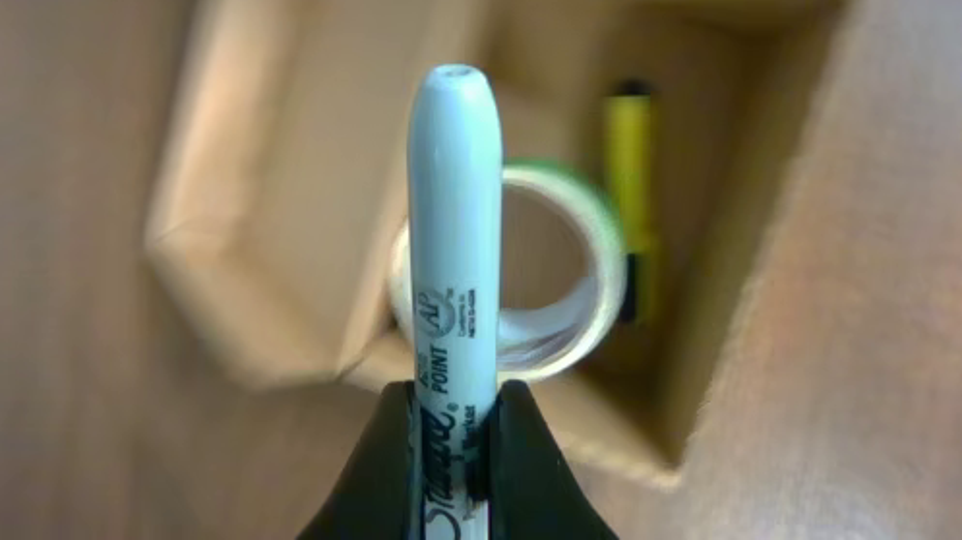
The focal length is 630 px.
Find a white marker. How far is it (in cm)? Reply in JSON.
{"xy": [453, 122], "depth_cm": 7.2}
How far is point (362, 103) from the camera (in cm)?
34.1
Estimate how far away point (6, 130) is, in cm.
37.7
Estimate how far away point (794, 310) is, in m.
0.316
